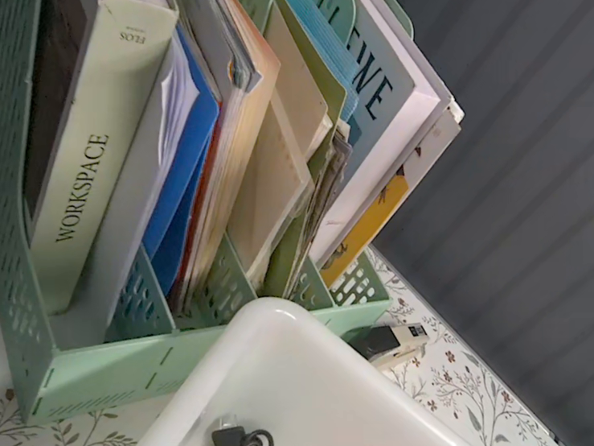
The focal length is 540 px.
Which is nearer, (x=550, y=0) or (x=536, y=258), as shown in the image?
(x=550, y=0)

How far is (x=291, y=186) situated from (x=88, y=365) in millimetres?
179

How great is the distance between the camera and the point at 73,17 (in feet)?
1.036

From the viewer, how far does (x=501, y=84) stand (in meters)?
0.655

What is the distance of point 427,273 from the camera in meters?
0.789

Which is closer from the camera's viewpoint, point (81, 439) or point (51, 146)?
point (51, 146)

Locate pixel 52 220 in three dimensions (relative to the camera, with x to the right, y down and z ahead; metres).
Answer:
(-0.159, 0.000, 0.383)

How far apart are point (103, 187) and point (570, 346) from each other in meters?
0.621

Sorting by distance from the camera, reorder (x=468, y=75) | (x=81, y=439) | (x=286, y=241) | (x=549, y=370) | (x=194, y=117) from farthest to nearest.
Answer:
(x=549, y=370) > (x=468, y=75) > (x=286, y=241) > (x=81, y=439) > (x=194, y=117)

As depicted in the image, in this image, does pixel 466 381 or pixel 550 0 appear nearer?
pixel 550 0

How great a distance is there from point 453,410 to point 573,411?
227mm

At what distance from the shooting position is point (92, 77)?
1.031 feet

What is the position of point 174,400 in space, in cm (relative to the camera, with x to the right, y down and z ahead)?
(-7.3, 10.3, 33.9)

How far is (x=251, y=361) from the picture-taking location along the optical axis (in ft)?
1.371

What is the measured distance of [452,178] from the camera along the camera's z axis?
72.8 cm

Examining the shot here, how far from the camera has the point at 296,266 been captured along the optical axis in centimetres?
48.1

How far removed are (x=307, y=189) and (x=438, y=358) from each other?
378 mm

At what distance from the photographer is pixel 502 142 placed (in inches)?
26.56

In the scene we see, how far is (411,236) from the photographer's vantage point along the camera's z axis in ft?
2.582

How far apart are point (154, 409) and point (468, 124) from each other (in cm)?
49.3

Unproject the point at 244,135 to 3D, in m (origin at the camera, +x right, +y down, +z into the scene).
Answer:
(-0.033, -0.055, 0.384)

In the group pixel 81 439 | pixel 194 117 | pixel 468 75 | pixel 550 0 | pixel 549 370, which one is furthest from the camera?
pixel 549 370

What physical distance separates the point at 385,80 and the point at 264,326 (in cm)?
21.5
